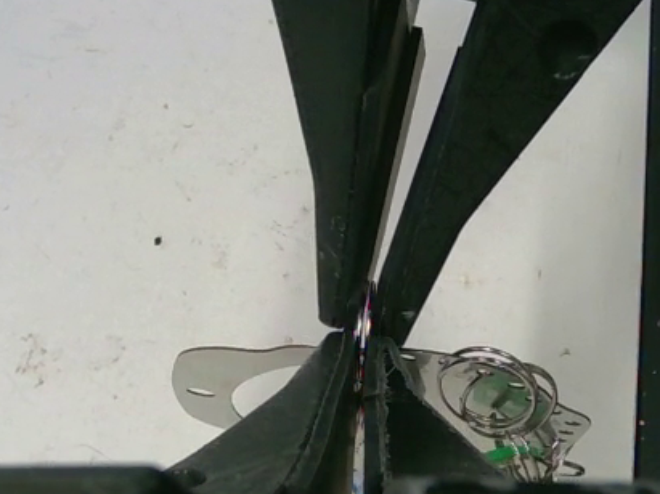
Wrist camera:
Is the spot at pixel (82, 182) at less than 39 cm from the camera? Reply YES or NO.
NO.
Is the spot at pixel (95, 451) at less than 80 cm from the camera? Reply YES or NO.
YES.
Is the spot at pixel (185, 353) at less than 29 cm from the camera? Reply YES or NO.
NO.
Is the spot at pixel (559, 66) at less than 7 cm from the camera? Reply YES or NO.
NO.
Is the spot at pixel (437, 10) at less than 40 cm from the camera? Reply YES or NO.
NO.
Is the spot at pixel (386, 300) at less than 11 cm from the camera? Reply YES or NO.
NO.
